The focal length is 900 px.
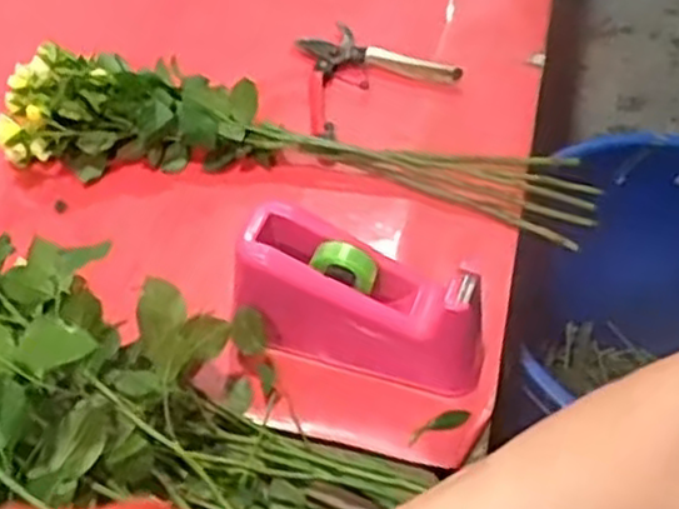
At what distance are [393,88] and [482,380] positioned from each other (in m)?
0.351

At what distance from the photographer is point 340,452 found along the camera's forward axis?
2.308 feet

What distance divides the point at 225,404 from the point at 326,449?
8.7cm

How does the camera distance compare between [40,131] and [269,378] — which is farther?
[40,131]

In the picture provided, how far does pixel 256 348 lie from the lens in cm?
71.4

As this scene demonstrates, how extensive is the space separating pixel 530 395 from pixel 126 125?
0.519 m

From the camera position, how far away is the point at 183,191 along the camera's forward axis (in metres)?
0.865

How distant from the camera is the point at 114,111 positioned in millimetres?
858

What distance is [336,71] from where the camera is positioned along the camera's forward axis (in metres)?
0.973

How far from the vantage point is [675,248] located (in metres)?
1.339

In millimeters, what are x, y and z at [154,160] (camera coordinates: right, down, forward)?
(-188, -95, 906)

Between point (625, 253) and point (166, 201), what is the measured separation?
0.775m

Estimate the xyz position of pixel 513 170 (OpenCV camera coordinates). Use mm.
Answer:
(162, -79, 842)

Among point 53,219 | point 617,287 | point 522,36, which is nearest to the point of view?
point 53,219

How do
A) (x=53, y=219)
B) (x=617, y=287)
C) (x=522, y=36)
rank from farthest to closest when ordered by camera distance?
(x=617, y=287) > (x=522, y=36) > (x=53, y=219)

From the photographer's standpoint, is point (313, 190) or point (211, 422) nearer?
point (211, 422)

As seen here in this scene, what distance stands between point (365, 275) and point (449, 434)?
0.480ft

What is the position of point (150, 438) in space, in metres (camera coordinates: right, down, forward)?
(-0.119, 0.115, 0.572)

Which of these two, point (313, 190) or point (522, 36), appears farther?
point (522, 36)

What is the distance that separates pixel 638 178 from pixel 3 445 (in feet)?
3.163

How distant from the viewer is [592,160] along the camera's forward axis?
1211mm

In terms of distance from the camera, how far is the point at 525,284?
4.723 ft

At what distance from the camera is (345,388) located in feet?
2.447
